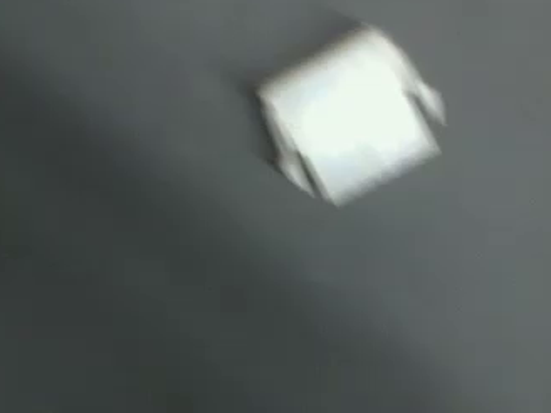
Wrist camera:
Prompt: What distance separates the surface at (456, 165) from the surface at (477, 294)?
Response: Around 2.9 centimeters, point to point.

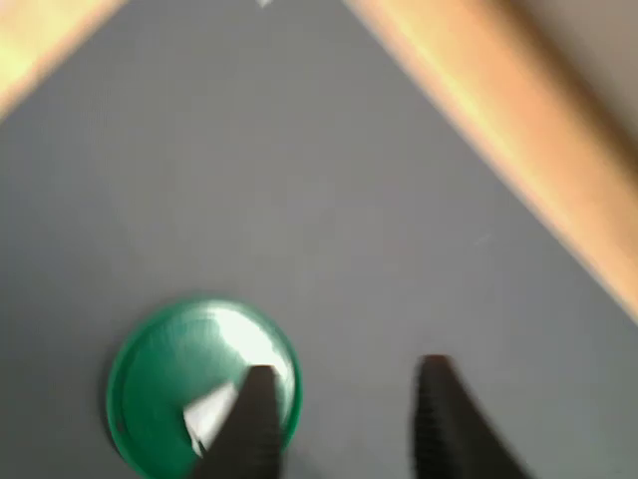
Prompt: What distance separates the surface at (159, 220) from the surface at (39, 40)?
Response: Around 9.1 centimeters, point to point.

